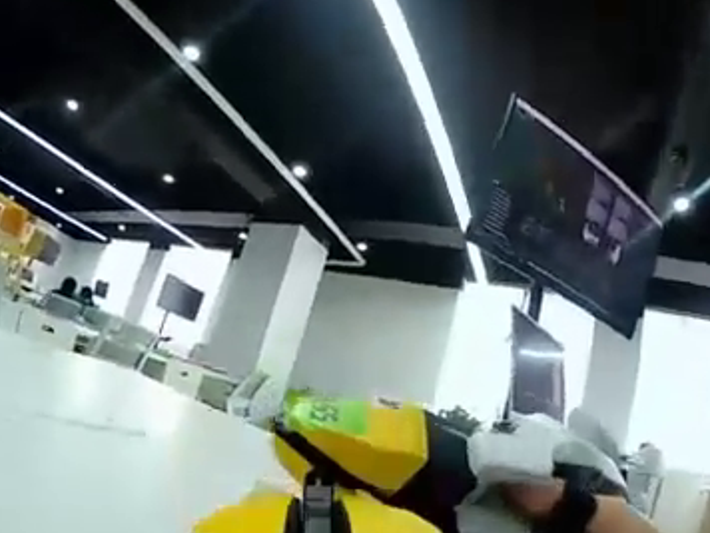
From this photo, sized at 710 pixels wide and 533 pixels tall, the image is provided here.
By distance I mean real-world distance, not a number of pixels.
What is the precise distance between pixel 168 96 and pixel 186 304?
213.8cm

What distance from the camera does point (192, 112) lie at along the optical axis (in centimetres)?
347.9

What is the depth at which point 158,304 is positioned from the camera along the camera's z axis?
12.629 feet

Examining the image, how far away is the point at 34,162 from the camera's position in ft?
15.415

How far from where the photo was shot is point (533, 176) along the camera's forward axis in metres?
0.841

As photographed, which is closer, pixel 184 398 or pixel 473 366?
pixel 184 398

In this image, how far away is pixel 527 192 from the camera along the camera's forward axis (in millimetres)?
838

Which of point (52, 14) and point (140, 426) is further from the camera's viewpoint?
point (52, 14)

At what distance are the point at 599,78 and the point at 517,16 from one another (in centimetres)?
66.9

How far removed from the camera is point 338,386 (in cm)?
514.3

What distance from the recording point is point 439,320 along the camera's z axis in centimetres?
507.7

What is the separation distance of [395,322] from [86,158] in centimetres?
465.4

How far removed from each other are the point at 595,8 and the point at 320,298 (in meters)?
4.897

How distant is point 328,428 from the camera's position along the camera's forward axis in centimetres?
13.4

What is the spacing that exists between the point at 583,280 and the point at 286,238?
400.2cm

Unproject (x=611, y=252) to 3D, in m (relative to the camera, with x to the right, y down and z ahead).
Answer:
(0.649, -0.044, 0.917)

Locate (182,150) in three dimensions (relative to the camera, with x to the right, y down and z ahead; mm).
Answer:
(-1826, -1276, 4138)

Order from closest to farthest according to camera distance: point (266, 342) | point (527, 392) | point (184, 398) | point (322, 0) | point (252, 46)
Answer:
point (527, 392)
point (184, 398)
point (322, 0)
point (252, 46)
point (266, 342)

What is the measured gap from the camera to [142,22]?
219.2cm

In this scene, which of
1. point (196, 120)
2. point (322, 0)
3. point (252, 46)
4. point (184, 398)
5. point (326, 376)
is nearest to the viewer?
point (184, 398)

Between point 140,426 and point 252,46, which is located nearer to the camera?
point 140,426

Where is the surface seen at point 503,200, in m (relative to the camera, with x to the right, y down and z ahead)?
(0.308, -0.137, 0.824)

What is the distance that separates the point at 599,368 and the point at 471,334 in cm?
161.1
